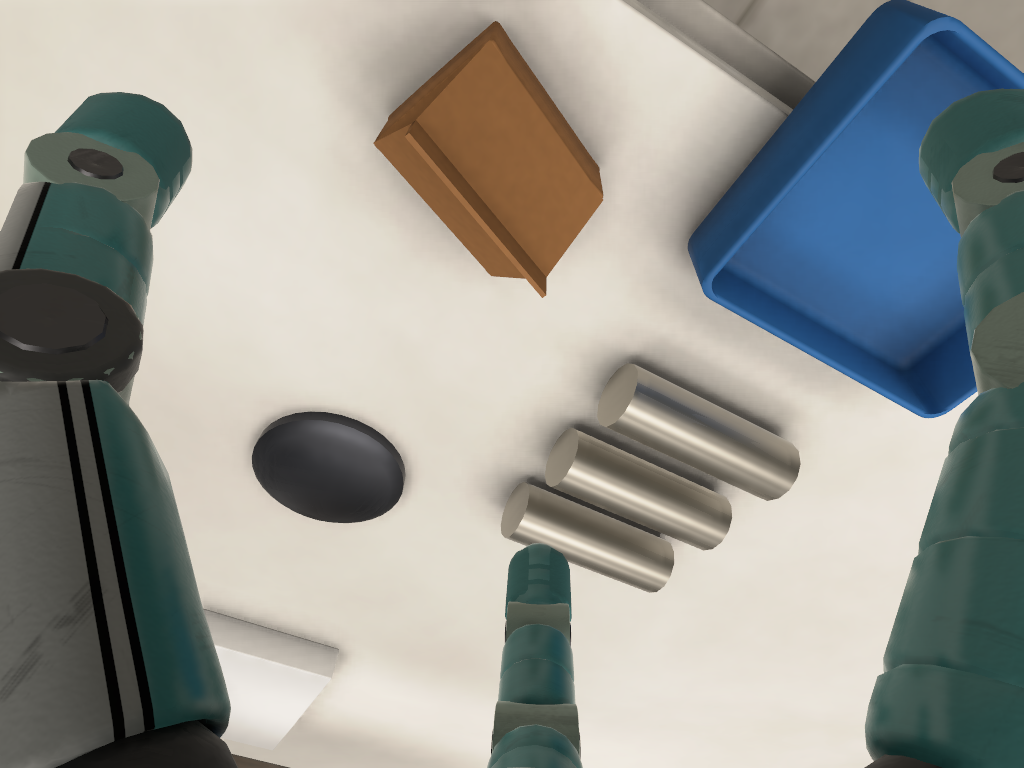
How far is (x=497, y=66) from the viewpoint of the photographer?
23.6cm

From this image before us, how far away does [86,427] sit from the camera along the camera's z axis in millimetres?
61

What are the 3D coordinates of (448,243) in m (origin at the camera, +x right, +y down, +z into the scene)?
(-0.033, -0.073, 0.327)

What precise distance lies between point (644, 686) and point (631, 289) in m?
0.456

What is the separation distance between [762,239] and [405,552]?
348mm

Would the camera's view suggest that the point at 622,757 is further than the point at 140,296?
Yes

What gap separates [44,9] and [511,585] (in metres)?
0.306

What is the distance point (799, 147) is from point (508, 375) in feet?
0.640

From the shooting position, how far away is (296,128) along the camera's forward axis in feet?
0.961

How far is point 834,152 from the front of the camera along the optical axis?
28.5 cm

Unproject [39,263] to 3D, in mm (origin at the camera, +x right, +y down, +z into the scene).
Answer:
(-55, -14, 73)

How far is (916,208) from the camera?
0.300 meters

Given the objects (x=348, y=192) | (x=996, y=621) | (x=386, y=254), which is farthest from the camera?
(x=386, y=254)

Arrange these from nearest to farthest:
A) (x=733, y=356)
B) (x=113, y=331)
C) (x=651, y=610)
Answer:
(x=113, y=331) → (x=733, y=356) → (x=651, y=610)

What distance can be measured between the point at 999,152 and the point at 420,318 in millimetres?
295

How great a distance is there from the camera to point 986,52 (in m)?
0.221

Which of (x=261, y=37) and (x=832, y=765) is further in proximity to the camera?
(x=832, y=765)

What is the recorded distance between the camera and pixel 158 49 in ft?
0.899

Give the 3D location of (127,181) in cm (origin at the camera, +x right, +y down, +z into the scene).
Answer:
(-5.6, -2.9, 9.1)

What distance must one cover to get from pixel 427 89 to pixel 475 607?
428 millimetres

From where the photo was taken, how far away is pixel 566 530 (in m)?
0.419

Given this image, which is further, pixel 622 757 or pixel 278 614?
pixel 622 757

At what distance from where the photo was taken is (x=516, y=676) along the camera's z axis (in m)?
0.143
